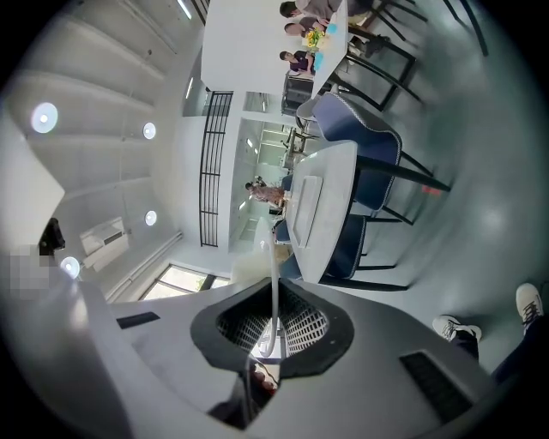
The plate at 272,283 sits 0.09 m from the camera.
Judging by eye, the spot at 364,169 is 0.39 m from the camera.
The range from the camera to the spot at 275,177 is 7.17 m.
The plate at 272,283 and the spot at 275,177 sit about 7.41 m from each other.
Taking depth into account, the spot at 208,173 and the spot at 229,129 are 1.73 m apart.
The distance separating the spot at 227,171 and the spot at 364,169 is roughly 4.66 m.
The spot at 201,151 sits 4.01 m from the camera.
